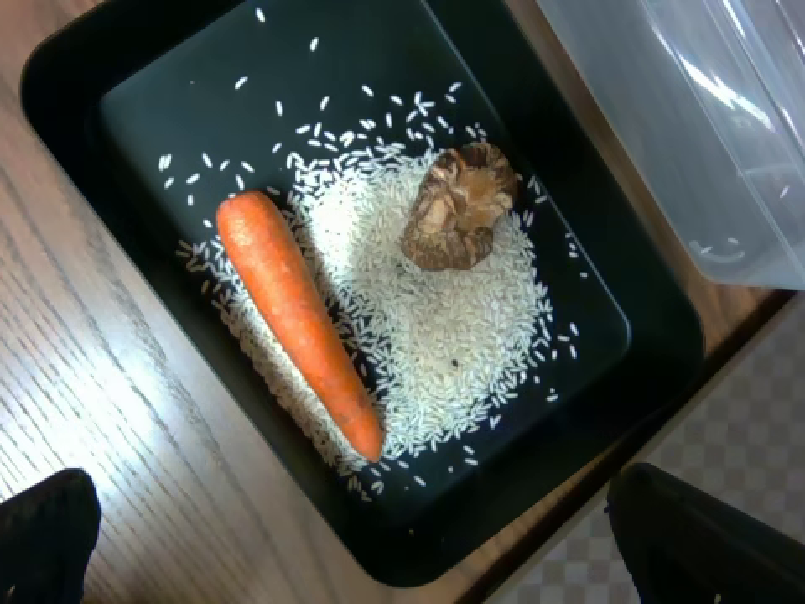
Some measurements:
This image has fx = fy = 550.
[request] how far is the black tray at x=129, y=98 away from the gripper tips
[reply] Approximately 8.7 inches.
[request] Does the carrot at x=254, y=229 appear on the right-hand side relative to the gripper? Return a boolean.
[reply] False
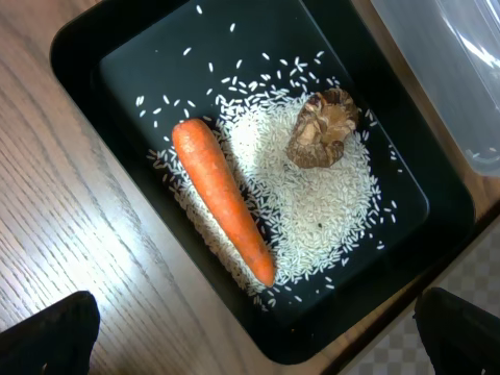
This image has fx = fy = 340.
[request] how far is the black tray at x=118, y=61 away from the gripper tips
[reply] Approximately 8.7 inches.
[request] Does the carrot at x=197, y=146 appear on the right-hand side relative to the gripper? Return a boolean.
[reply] False
